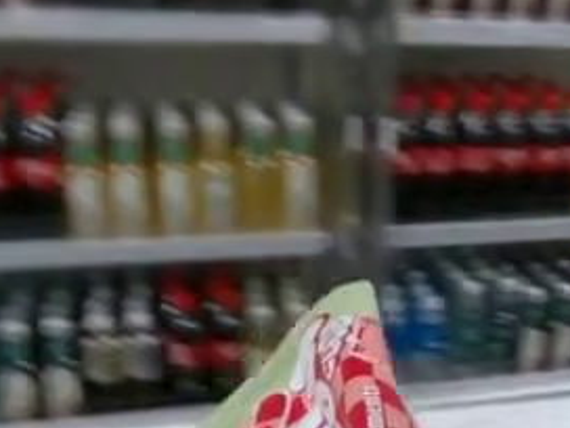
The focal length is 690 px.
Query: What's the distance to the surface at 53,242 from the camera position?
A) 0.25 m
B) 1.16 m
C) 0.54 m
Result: B) 1.16 m
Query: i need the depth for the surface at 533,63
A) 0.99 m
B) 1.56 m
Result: B) 1.56 m
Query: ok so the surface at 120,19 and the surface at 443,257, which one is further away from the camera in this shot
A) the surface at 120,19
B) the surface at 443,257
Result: B) the surface at 443,257
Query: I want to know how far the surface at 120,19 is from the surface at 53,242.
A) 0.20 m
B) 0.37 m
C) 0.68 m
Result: B) 0.37 m
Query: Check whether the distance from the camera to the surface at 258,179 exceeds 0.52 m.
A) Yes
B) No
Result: A) Yes
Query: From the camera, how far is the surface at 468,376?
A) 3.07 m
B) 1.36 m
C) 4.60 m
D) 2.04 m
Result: B) 1.36 m
